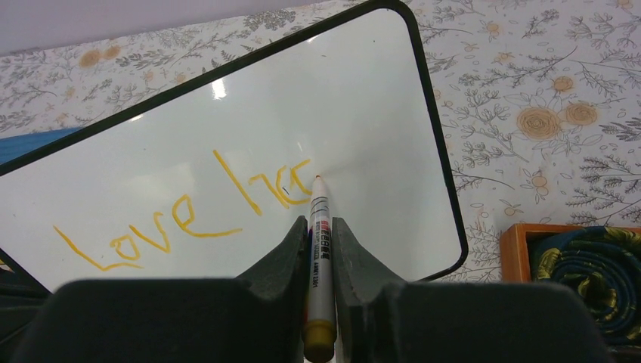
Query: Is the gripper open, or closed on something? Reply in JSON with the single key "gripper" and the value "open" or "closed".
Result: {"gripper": "closed"}
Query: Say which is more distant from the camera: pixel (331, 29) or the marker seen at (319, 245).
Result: pixel (331, 29)
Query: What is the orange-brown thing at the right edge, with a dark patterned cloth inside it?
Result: It looks like a wooden box or tray holding a rolled or folded cloth.
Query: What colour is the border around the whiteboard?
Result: The border around the whiteboard is black.
